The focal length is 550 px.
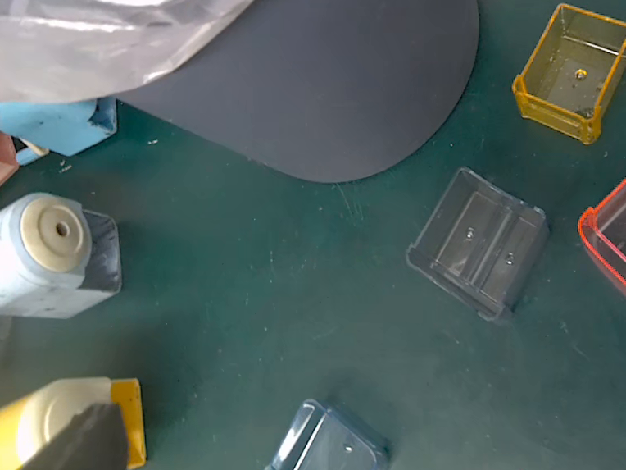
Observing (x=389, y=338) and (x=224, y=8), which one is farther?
(x=389, y=338)

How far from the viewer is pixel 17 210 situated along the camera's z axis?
0.364 meters

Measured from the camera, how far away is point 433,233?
0.324 m

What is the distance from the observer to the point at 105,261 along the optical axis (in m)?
0.424

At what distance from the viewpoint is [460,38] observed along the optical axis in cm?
29.4

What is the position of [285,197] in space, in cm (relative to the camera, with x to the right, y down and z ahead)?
(-1.6, -2.6, 37.9)

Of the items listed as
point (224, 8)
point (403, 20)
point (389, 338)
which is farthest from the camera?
point (389, 338)

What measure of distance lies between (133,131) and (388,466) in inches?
11.79

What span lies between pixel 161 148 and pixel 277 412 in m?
0.204

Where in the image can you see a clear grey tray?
(478, 241)

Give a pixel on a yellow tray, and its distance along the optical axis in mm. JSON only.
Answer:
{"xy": [574, 70], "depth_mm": 292}

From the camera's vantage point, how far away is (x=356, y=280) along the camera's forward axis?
0.345m

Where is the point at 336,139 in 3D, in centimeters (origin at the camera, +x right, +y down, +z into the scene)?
(1.4, -4.7, 28.6)

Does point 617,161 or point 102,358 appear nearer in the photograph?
point 617,161

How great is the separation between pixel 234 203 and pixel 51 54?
0.755ft

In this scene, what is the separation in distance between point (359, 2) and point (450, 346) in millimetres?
187

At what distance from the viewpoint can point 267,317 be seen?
1.208 feet

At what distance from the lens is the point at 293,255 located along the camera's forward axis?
0.368 metres

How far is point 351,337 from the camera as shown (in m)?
0.340
